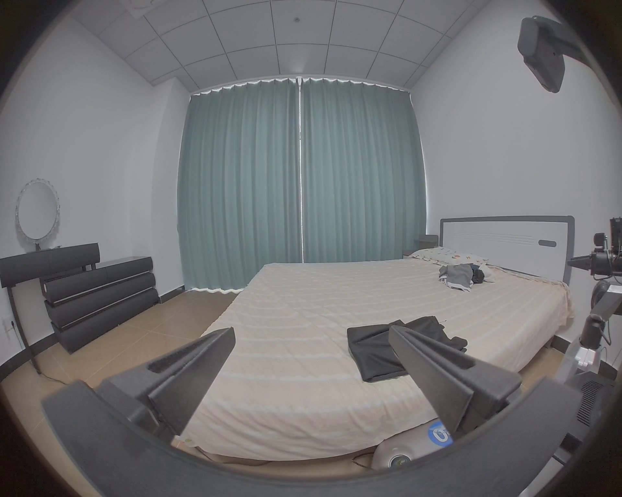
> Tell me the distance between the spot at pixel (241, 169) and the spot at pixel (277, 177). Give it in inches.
About 18.3 in, straight-line.
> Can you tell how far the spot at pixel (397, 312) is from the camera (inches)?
About 24.0 in from the camera.
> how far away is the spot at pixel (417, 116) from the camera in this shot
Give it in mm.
It's 1750 mm away.
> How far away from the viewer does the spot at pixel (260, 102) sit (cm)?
Roughly 171.5 cm.
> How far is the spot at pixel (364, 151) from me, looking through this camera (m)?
The camera is 1.858 m from the spot at pixel (364, 151).
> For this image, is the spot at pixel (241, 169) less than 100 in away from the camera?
yep
